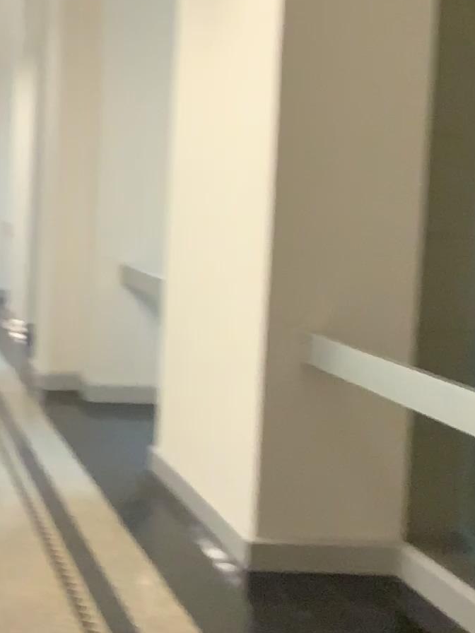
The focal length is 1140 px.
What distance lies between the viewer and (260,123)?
4431mm

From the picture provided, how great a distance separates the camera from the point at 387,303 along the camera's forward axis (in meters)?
4.46

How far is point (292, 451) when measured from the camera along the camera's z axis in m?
4.53

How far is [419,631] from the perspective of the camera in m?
3.97

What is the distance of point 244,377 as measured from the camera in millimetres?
4669

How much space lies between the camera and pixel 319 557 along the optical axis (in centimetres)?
460

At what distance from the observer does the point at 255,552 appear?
4.64 metres

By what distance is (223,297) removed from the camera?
4.94 metres

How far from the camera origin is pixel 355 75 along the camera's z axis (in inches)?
172
